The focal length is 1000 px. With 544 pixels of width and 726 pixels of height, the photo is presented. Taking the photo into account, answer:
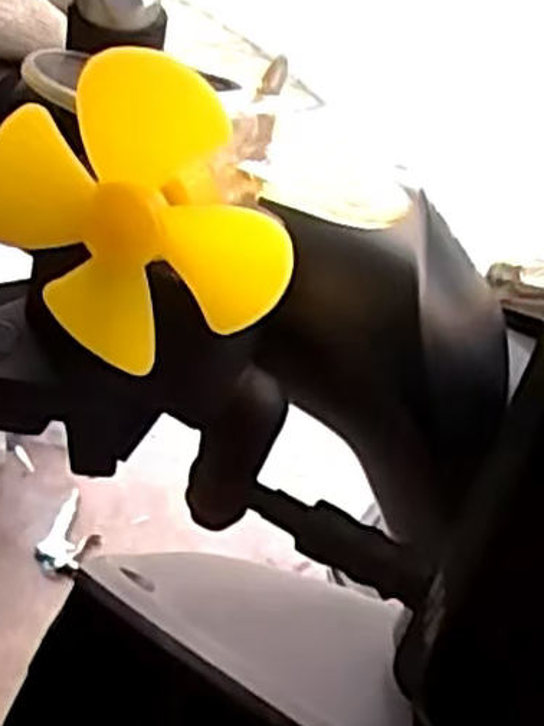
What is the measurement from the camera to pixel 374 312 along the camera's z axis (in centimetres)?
23.1

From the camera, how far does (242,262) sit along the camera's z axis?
158 millimetres

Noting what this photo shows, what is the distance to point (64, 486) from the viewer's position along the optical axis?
158.7 cm

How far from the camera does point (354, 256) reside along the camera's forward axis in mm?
229

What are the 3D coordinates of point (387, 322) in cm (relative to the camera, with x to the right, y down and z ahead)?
(2.6, -1.0, 23.1)

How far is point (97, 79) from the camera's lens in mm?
153

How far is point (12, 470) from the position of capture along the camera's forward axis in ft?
5.252

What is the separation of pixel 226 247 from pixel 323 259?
7.7cm

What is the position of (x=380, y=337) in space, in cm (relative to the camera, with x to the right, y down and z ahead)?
(2.4, -0.6, 23.1)

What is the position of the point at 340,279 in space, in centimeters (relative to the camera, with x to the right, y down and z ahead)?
(1.5, -2.0, 23.2)

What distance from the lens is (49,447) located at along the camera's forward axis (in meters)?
1.605

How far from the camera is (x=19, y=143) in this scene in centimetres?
16.3

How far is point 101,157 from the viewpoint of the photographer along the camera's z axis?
0.158 metres
